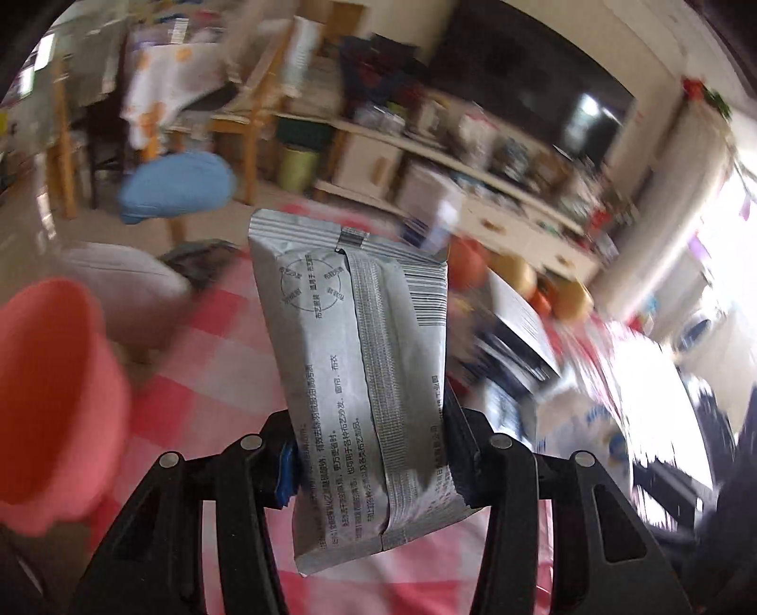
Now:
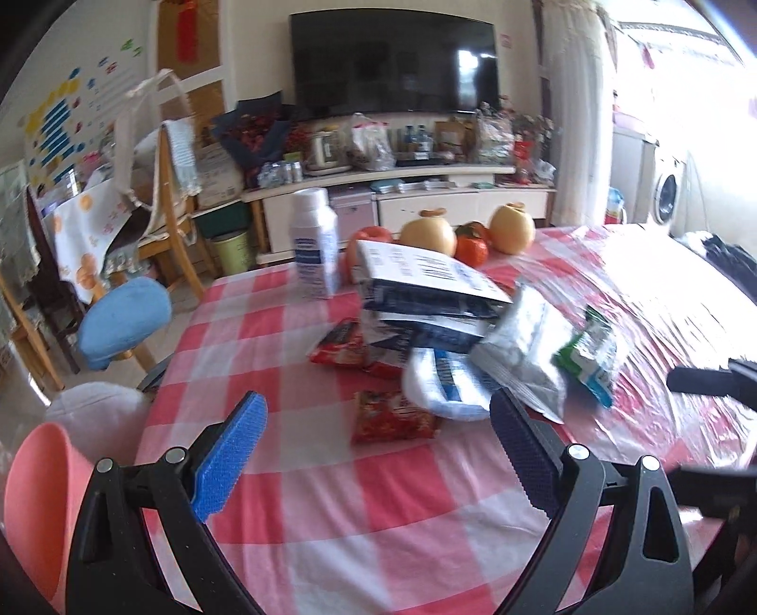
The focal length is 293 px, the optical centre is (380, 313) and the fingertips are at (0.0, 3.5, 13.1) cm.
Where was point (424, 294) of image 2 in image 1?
[512, 340]
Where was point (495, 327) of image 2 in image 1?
[540, 388]
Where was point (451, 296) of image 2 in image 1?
[526, 350]
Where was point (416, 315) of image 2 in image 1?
[499, 353]
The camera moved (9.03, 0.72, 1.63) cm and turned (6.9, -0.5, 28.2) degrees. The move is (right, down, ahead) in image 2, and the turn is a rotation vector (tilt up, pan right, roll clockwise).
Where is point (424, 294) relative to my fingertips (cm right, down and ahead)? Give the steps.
In image 1: (512, 340)
Lens distortion: too large to triangulate
Depth by eye ≈ 21.1 cm
Right of the camera = (x − centre x) × depth ÷ focal length = (424 − 380) × 21.1 ÷ 293 = 3.2 cm
Down from the camera = (y − centre y) × depth ÷ focal length = (294 − 313) × 21.1 ÷ 293 = -1.4 cm
From the fingertips = (right, down, depth) − fingertips = (3.2, -1.4, 21.1) − (0.0, 3.5, 13.1) = (3.2, -4.9, 8.0) cm
Between the fingers? no
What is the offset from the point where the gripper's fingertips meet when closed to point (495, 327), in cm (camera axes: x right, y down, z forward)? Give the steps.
In image 1: (540, 388)
Lens distortion: too large to triangulate
Depth by eye ≈ 22.4 cm
Right of the camera ≈ 9.3 cm
Down from the camera ≈ 1.1 cm
From the fingertips = (right, down, depth) − fingertips = (9.3, 1.1, 22.4) − (0.0, 3.5, 13.1) = (9.3, -2.4, 9.3) cm
Between the fingers? no
